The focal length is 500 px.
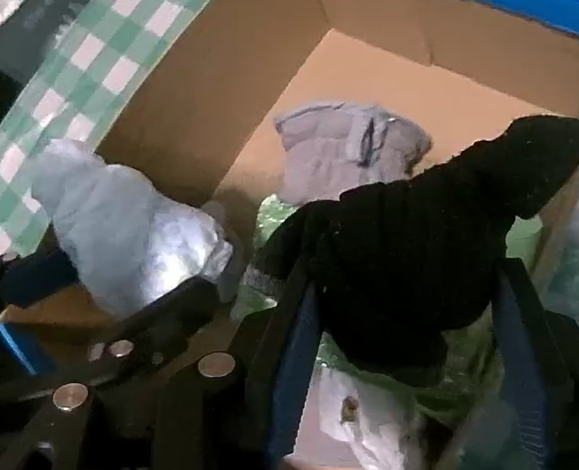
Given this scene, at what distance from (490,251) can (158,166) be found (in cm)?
24.7

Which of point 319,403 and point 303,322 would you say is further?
point 319,403

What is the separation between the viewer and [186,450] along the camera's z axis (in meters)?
0.067

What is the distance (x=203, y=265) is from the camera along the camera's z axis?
7.32 inches

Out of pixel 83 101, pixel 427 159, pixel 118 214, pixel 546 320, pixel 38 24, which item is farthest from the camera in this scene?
pixel 38 24

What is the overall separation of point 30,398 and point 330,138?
0.693 ft

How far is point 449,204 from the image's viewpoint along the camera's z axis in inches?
4.18

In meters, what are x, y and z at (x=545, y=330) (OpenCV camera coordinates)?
(0.045, 0.019, 0.082)

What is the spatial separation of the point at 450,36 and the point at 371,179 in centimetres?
11.0

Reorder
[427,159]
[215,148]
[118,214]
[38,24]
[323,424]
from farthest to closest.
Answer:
1. [38,24]
2. [215,148]
3. [427,159]
4. [323,424]
5. [118,214]

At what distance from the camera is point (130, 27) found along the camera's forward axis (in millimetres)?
466

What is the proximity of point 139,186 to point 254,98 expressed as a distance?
0.184 meters

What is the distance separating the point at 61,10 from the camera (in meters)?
0.508

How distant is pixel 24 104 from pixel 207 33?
1.014 ft

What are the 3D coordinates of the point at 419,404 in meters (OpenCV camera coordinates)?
(0.052, 0.075, 0.203)

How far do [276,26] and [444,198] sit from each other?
265 millimetres

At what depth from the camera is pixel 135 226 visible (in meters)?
0.178

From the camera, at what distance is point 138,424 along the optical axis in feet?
0.259

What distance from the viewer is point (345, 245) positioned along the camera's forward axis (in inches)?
4.40

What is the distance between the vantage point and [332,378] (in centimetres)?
23.8

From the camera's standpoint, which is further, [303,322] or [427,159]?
[427,159]

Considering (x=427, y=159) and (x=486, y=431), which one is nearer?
(x=486, y=431)

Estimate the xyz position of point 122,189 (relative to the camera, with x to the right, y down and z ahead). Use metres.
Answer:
(-0.064, -0.015, 0.183)
